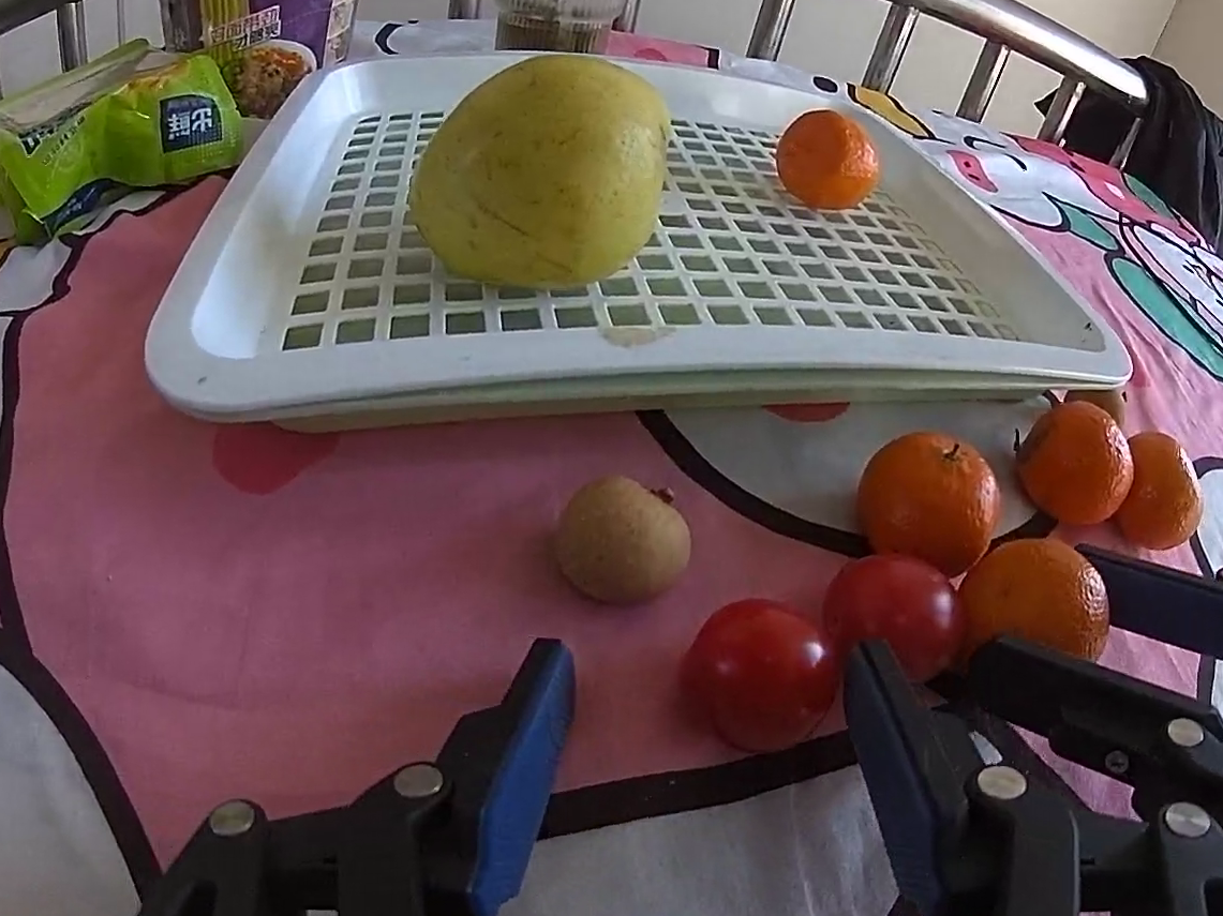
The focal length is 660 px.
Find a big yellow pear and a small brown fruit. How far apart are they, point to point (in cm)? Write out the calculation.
Big yellow pear: at (541, 170), depth ≈ 14.0 cm
Small brown fruit: at (622, 540), depth ≈ 12.8 cm
Offset across the image ≈ 8.8 cm
Depth offset = 14.0 - 12.8 = 1.2 cm
Total distance = sqrt(offset across the image^2 + depth offset^2) = sqrt(8.8^2 + 1.2^2) = 8.9 cm
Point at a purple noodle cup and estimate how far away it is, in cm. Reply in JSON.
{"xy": [263, 15], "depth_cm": 19.9}
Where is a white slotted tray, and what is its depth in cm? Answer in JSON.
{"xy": [214, 347], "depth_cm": 11.9}
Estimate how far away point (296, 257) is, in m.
0.17
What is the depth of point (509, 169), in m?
0.14
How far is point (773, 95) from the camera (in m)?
0.33
